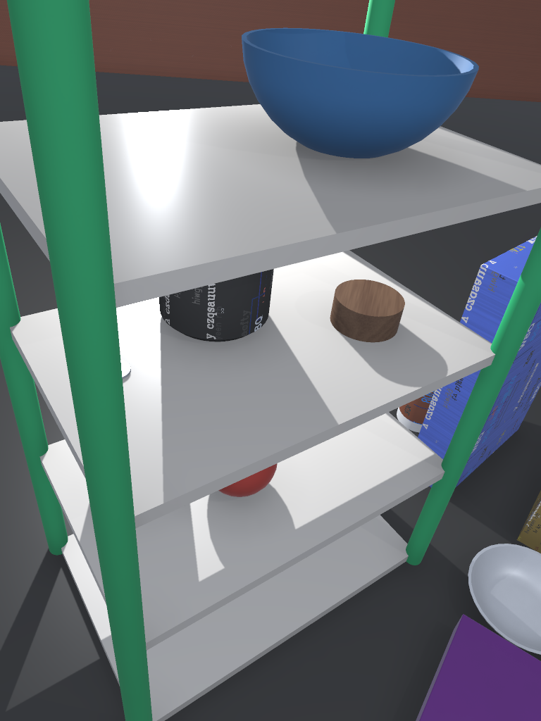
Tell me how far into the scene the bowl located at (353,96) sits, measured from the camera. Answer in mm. 284
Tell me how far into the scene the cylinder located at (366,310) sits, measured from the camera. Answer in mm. 415
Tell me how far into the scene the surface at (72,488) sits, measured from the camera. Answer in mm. 456
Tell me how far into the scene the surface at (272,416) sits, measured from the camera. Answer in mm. 349
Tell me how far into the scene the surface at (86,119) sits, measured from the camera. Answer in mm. 154
